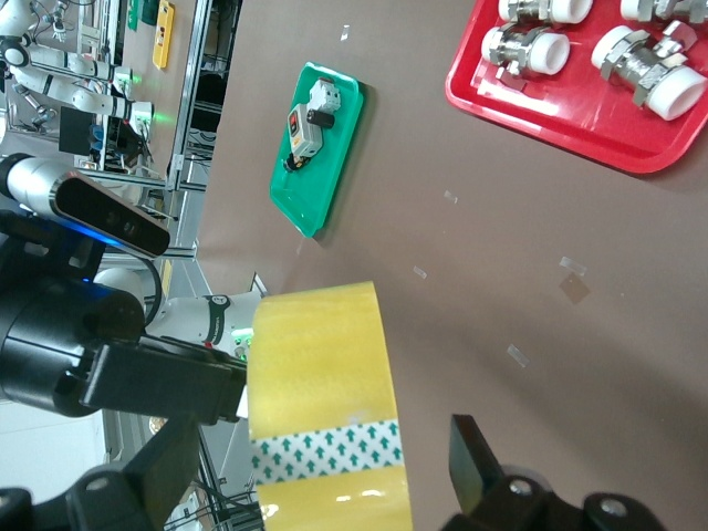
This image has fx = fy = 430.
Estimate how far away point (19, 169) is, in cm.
28.9
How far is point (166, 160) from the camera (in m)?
2.189
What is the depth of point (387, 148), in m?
0.757
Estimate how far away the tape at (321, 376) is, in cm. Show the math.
True size: about 6.2 cm
Edge pixels: (249, 426), (395, 405)
Size in pixels = sqrt((395 - 249)^2 + (426 - 405)^2) = 148 px
Distance from the camera = focal length * true size / size in pixels = 430 * 6.2 / 148 = 18.0 cm
